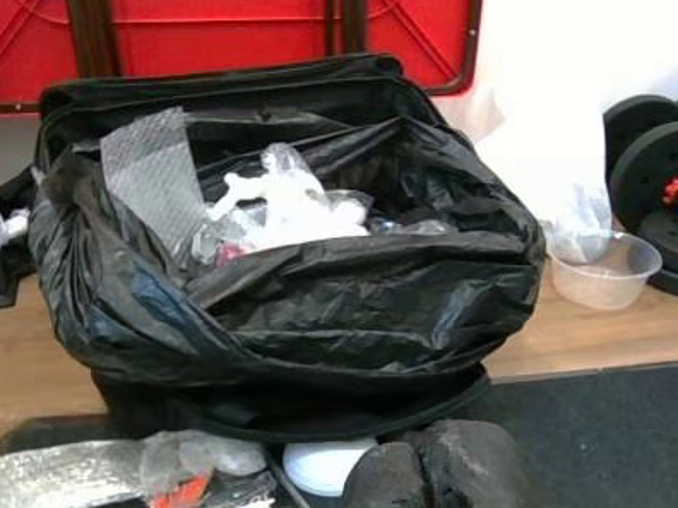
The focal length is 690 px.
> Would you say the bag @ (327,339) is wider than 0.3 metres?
Yes.
